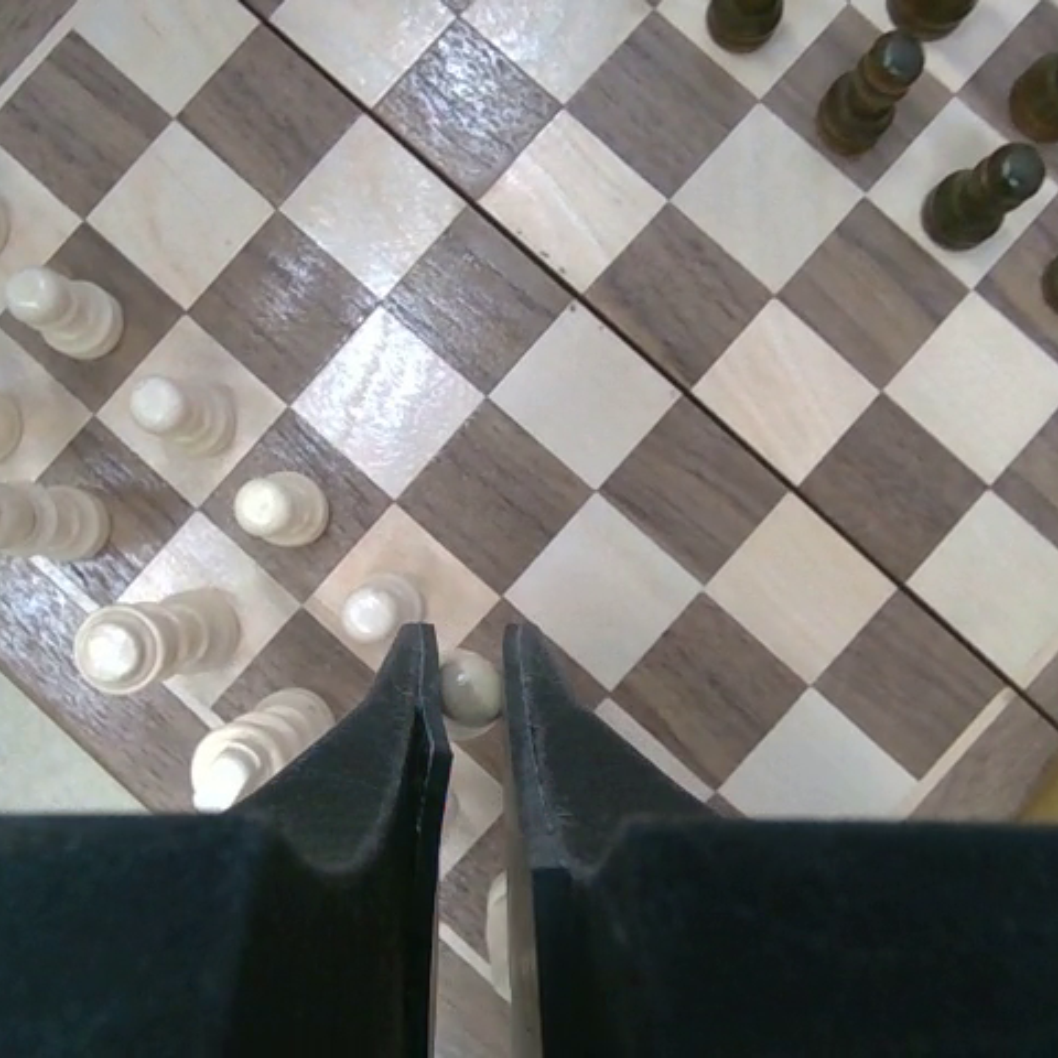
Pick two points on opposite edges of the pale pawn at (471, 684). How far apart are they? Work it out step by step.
True size ≈ 1.6 cm
Opposite edges: (471, 651), (471, 735)
Apparent size = 735 - 651 = 84 px
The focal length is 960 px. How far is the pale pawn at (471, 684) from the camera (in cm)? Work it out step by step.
Depth = focal length × true size / apparent size = 960 × 1.6 / 84 = 18.3 cm
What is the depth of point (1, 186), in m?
0.21
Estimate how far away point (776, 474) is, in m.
0.20
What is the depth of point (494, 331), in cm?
20.4
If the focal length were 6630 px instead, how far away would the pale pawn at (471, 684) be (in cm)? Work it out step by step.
Depth = focal length × true size / apparent size = 6630 × 1.6 / 84 = 126.3 cm
